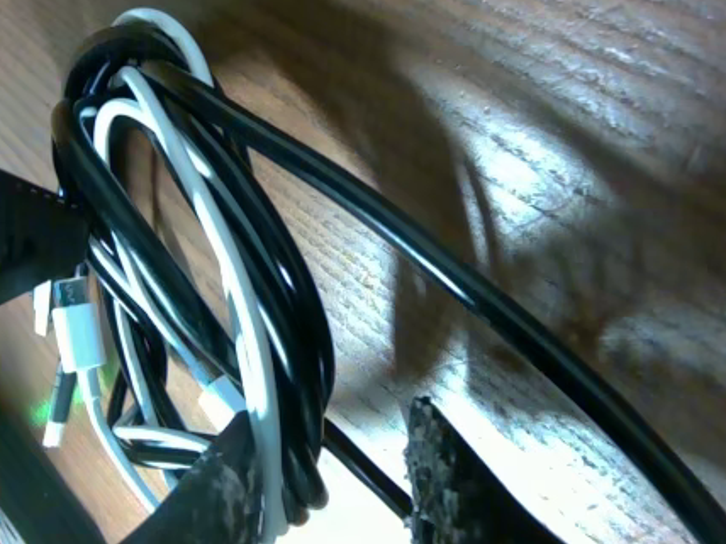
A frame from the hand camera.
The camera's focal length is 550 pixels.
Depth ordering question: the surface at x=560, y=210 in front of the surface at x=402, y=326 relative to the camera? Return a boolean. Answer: true
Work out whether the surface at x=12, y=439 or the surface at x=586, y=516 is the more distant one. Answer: the surface at x=12, y=439
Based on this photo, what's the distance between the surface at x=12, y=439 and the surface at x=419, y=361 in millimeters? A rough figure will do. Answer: about 320 mm
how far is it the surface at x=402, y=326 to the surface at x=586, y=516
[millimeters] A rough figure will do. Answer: about 45 mm
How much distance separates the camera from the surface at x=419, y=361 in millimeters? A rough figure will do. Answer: about 108 mm
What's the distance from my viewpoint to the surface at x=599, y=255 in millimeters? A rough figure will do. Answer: about 81 mm
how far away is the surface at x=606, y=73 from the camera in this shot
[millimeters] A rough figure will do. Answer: about 72 mm
